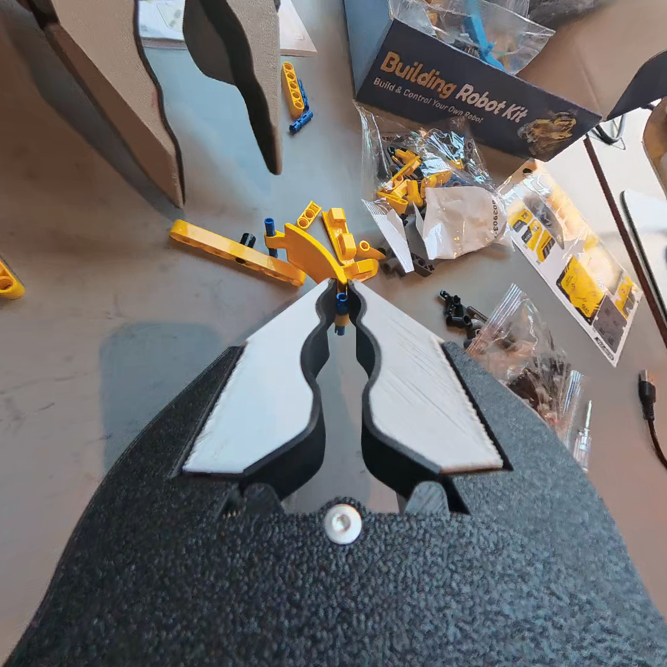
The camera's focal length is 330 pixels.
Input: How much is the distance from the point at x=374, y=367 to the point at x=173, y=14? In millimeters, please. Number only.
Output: 260
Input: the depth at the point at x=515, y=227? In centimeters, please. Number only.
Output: 28.2
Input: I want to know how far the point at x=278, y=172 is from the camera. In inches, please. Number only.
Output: 6.7
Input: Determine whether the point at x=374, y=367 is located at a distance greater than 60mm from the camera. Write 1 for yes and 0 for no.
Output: 1
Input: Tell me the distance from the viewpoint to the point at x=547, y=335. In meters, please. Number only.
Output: 0.235
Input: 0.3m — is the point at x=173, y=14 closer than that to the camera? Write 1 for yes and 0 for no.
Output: 1
